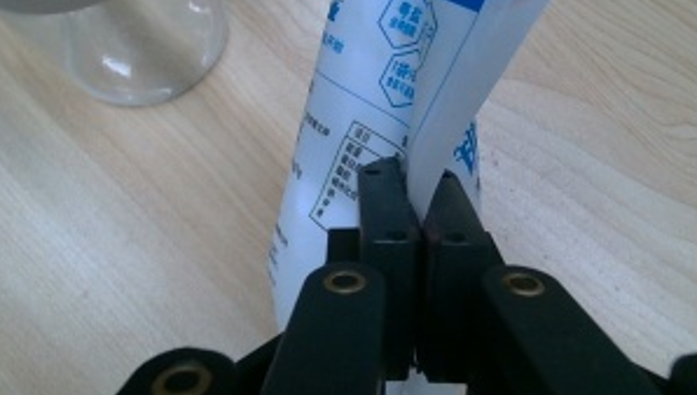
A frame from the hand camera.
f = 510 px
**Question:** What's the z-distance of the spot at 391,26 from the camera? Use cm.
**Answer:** 11.7 centimetres

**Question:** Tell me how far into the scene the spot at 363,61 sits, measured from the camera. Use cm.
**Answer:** 12.3 centimetres

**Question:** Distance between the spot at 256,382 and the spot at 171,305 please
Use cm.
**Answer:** 15.9 centimetres

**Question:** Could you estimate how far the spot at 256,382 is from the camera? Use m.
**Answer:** 0.065 metres

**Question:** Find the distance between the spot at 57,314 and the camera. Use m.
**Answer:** 0.210 metres

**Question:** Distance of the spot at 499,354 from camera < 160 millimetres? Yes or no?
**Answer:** yes

